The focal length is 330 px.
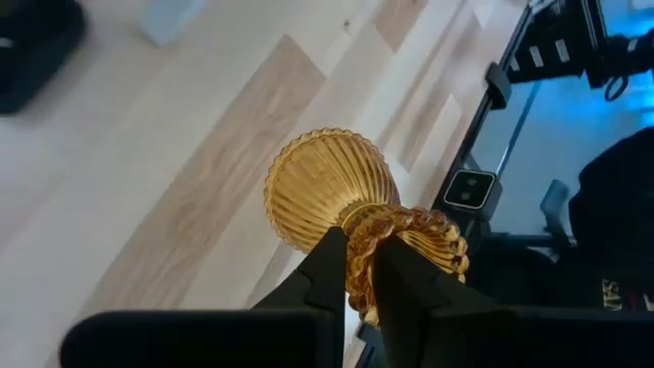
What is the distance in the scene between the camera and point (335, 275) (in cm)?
7.2

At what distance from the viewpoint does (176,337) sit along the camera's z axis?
0.116 feet

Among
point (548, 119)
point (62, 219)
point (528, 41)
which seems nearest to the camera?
point (62, 219)

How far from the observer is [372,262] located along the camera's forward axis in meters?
0.093

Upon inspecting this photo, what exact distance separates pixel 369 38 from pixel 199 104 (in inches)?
6.70

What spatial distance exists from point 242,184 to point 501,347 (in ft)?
0.705

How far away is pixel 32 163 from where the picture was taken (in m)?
0.164

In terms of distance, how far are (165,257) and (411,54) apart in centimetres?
29.2

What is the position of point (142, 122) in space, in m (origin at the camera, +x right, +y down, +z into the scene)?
(-0.110, -0.038, 0.193)

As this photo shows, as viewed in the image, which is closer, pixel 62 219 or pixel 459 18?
pixel 62 219

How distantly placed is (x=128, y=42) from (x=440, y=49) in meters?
0.310

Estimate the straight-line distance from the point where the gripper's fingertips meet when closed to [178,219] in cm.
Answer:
14.6

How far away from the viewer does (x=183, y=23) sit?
0.203 m

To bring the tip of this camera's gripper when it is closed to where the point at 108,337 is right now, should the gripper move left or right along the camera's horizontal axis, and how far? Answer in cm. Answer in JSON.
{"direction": "left", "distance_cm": 3.4}

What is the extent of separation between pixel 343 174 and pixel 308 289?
0.268 ft

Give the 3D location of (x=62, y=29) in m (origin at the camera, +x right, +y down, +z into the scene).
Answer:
(-0.126, -0.075, 0.154)

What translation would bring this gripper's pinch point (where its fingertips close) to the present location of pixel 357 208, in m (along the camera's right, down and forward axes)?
(0.001, -0.011, 0.022)

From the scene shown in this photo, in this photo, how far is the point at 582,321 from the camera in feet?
0.114

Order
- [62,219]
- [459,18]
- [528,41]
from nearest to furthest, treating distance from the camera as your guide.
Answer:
[62,219] < [459,18] < [528,41]

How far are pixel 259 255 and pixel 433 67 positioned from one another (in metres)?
0.274

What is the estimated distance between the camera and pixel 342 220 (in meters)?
0.131

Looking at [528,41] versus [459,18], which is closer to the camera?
[459,18]

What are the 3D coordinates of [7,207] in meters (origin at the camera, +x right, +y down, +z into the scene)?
(-0.157, 0.009, 0.160)

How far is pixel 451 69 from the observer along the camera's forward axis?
0.385m

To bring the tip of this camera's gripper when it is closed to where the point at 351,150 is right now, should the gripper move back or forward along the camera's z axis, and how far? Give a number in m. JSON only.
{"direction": "forward", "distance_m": 0.034}

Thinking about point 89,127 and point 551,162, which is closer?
point 89,127

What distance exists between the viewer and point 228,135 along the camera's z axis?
22.6 centimetres
